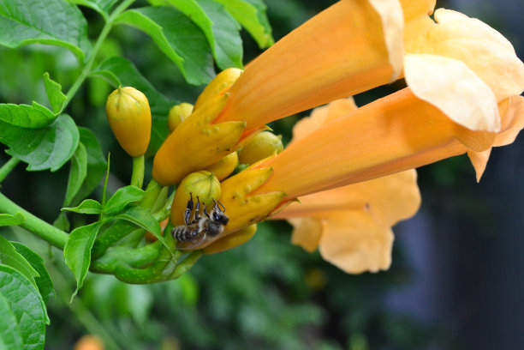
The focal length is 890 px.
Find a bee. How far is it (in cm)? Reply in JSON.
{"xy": [199, 225], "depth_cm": 20.1}
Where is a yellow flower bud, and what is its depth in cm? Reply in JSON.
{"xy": [129, 119], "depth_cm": 21.0}
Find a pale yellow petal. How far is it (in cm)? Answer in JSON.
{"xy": [453, 90], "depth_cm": 17.1}
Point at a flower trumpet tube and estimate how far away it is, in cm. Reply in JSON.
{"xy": [372, 145], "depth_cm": 19.9}
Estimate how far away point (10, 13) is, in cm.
21.8
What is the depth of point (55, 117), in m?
0.209
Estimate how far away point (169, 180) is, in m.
0.213
